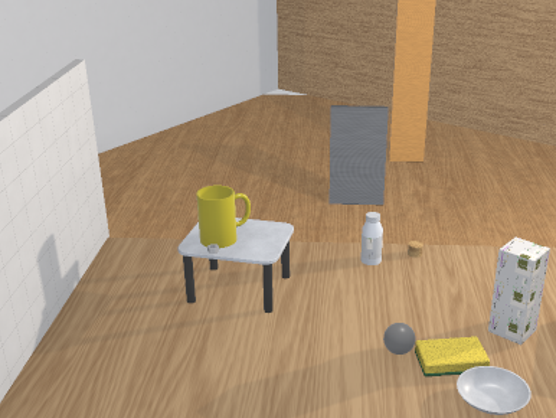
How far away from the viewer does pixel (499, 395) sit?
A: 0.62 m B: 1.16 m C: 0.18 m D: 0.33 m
B
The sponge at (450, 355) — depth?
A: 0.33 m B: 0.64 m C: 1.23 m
C
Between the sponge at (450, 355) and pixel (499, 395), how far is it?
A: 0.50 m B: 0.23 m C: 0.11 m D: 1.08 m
C
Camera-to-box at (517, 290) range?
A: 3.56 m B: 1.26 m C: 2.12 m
B
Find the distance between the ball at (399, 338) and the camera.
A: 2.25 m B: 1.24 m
B
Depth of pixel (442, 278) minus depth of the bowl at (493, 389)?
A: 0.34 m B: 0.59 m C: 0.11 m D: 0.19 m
A
